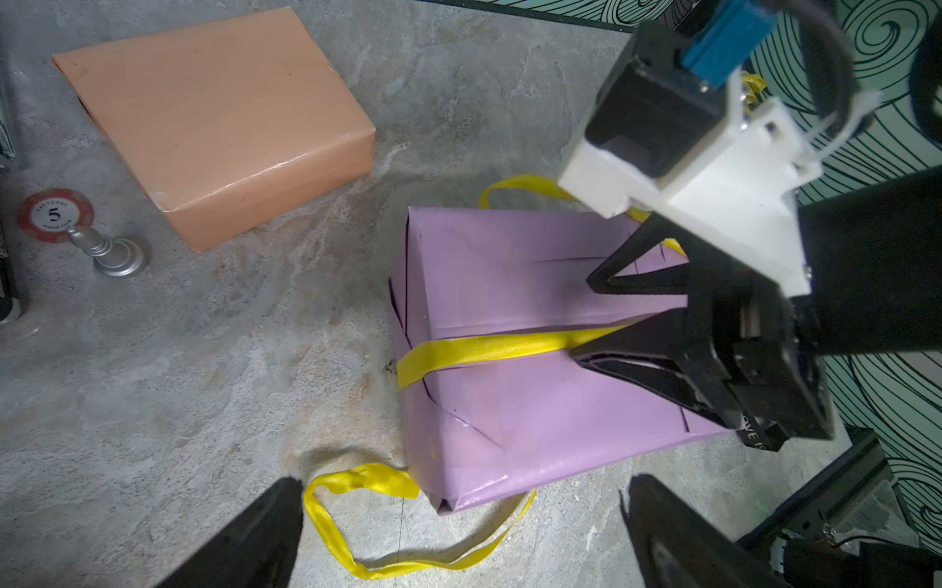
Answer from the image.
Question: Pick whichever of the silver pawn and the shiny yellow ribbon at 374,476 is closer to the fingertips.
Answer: The shiny yellow ribbon.

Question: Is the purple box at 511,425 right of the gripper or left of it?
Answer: Right.

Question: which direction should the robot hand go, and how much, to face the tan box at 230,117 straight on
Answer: 6.9 inches to the left and 3.6 inches up.

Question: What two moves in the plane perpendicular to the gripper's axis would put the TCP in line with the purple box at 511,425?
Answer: 1.0 inches to the right and 2.1 inches down.

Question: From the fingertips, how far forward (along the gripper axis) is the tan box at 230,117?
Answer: 8.5 inches.

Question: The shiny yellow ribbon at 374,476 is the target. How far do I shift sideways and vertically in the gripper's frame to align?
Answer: 2.7 inches to the left and 5.6 inches down.

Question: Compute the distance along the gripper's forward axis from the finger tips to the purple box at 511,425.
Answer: 2.9 inches.

